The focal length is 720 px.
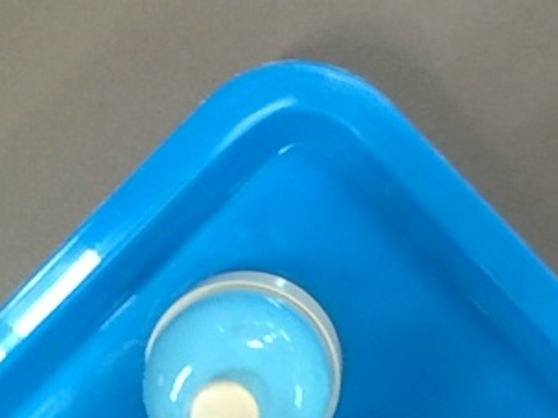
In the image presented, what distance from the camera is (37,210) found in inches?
9.87

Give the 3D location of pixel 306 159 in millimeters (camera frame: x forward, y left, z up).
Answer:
(234, -9, 16)

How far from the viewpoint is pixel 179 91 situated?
0.786ft

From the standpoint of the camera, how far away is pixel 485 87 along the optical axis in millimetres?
227

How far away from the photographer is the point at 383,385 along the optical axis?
241mm

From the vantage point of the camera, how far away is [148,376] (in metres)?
0.222

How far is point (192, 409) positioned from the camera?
205 millimetres

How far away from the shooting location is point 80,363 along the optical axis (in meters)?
0.253

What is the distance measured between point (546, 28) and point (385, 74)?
5.4 cm

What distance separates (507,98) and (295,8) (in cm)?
7.5

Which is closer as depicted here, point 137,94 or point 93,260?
point 93,260

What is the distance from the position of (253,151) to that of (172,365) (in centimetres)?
6.8

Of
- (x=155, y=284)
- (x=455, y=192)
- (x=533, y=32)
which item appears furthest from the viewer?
(x=155, y=284)

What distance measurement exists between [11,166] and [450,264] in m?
0.149

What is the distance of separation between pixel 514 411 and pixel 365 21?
0.141m

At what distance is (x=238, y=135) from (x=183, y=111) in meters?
0.041

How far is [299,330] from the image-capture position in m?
0.216

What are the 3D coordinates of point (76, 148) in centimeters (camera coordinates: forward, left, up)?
(24.6, 6.7, 2.0)

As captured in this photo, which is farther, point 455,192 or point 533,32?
point 533,32

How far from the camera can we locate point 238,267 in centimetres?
24.2

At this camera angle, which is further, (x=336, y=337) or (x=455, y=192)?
(x=336, y=337)

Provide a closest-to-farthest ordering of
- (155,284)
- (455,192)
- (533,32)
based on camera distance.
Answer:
(455,192) < (533,32) < (155,284)

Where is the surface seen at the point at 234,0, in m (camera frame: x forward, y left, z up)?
(0.234, 0.014, 0.067)
